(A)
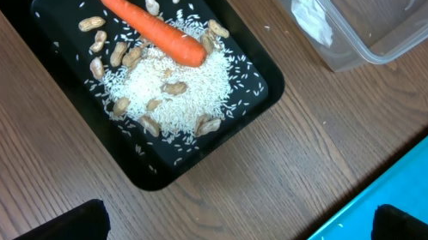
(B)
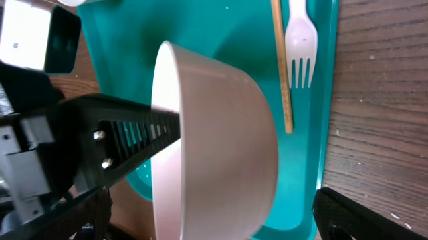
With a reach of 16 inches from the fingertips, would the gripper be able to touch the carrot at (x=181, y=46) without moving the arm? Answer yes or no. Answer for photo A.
Yes

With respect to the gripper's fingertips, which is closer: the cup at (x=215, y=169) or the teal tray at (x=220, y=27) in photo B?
The cup

